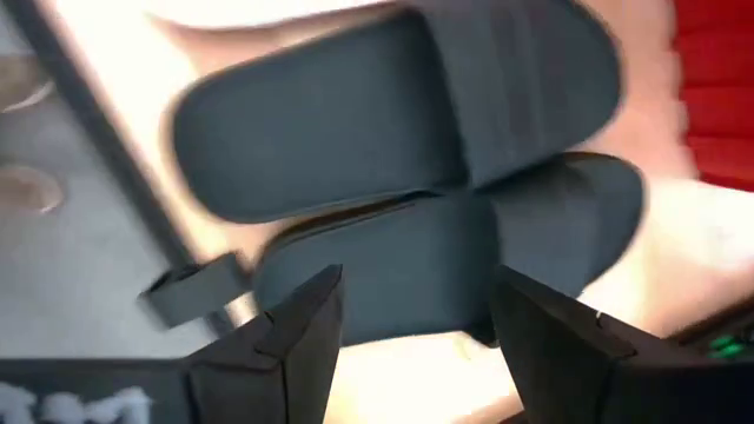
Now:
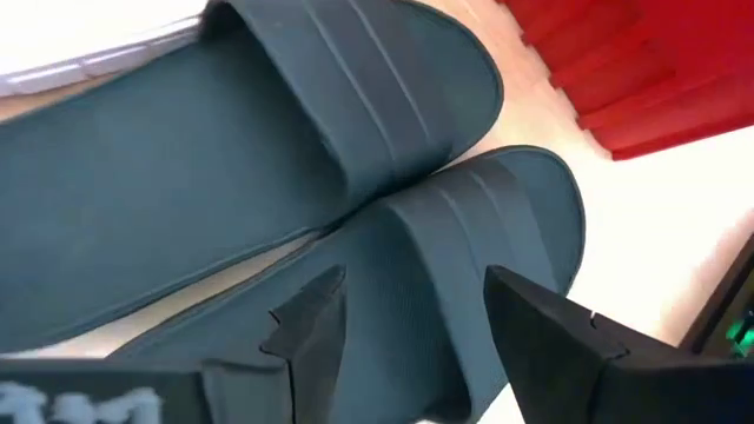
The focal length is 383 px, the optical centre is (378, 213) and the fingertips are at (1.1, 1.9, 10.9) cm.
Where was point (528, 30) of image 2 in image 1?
[682, 37]
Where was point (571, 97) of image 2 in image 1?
[690, 113]
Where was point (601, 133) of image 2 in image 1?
[700, 154]
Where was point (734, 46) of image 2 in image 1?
out of view
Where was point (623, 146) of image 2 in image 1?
[713, 172]
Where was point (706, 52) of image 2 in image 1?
out of view
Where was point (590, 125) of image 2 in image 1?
[694, 144]
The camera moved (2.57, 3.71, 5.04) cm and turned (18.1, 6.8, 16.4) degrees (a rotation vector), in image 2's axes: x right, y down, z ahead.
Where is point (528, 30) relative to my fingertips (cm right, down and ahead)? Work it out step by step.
In image 1: (682, 37)
Lens distortion: small
Corrected for the turn = (682, 37) rotated by (-18.1, -6.8, -16.4) degrees = (553, 117)
Disparity in y = 117 - 30 = 87 px
Pixels from centre = 117 - 213 = -96 px
Depth = (focal length * move down - pixels from centre * move ahead) / disparity = (383 * 3.71 - (-96) * 5.04) / 87 = (1420.93 - (-483.84)) / 87 = 1904.77 / 87 = 21.9 cm
Right of the camera ≈ 8.6 cm
Down from the camera ≈ -10.6 cm
Offset = (right, down, depth) - fingertips = (8.6, -10.6, 21.9) - (1.1, 1.9, 10.9) = (7.5, -12.5, 11.0) cm
Between the fingers? no
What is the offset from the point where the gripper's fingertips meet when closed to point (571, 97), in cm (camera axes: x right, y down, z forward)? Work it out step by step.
In image 1: (690, 113)
Lens distortion: small
Corrected for the turn = (690, 113) rotated by (-18.1, -6.8, -16.4) degrees = (588, 171)
Disparity in y = 171 - 97 = 74 px
Pixels from centre = 171 - 213 = -42 px
Depth = (focal length * move down - pixels from centre * move ahead) / disparity = (383 * 3.71 - (-42) * 5.04) / 74 = (1420.93 - (-211.68)) / 74 = 1632.61 / 74 = 22.1 cm
Right of the camera ≈ 11.3 cm
Down from the camera ≈ -6.8 cm
Offset = (right, down, depth) - fingertips = (11.3, -6.8, 22.1) - (1.1, 1.9, 10.9) = (10.2, -8.7, 11.2) cm
Between the fingers? no
